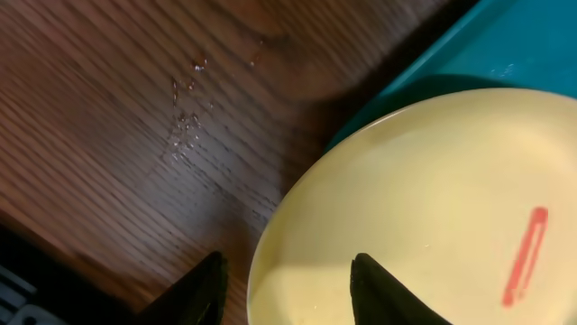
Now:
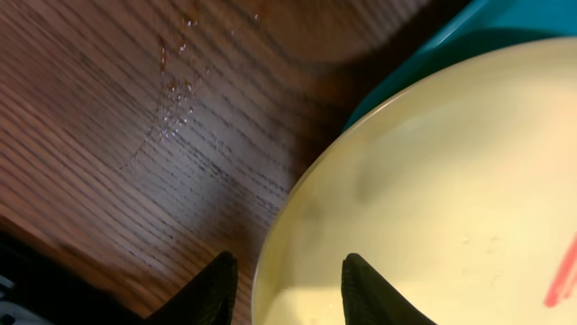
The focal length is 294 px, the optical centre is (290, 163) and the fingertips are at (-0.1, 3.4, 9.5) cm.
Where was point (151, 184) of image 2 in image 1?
[161, 200]
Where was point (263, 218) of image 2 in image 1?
[258, 229]
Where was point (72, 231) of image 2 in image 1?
[88, 242]
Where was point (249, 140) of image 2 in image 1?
[245, 162]
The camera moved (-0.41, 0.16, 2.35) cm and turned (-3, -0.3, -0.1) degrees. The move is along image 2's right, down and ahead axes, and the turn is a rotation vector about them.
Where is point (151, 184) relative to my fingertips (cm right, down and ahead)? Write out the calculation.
In image 1: (161, 200)
Lens distortion: small
Corrected for the turn = (161, 200) rotated by (3, 0.3, 0.1) degrees = (163, 184)
Disparity in x = 163 - 151 = 12 px
Pixels from centre = 163 - 290 = -127 px
Depth = (focal length * move right - pixels from centre * move ahead) / disparity = (294 * (-0.41) - (-127) * 2.35) / 12 = (-120.54 - (-298.45)) / 12 = 177.91 / 12 = 14.8 cm
Right of the camera = (x - centre x) * depth / focal length = (151 - 290) * 14.8 / 294 = -7.0 cm
Down from the camera = (y - centre y) * depth / focal length = (184 - 163) * 14.8 / 294 = 1.1 cm
Offset = (right, down, depth) - fingertips = (-7.0, 1.1, 14.8) - (-0.1, 3.4, 9.5) = (-6.9, -2.3, 5.3) cm
Between the fingers? no
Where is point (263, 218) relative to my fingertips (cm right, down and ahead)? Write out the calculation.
In image 1: (258, 229)
Lens distortion: small
Corrected for the turn = (258, 229) rotated by (3, 0.3, 0.1) degrees = (260, 213)
Disparity in y = 213 - 218 = -5 px, too small to triangulate
Depth by eye: about 14.6 cm
Right of the camera = (x - centre x) * depth / focal length = (263 - 290) * 14.6 / 294 = -1.3 cm
Down from the camera = (y - centre y) * depth / focal length = (218 - 163) * 14.6 / 294 = 2.7 cm
Offset = (right, down, depth) - fingertips = (-1.3, 2.7, 14.6) - (-0.1, 3.4, 9.5) = (-1.2, -0.7, 5.1) cm
Between the fingers? no
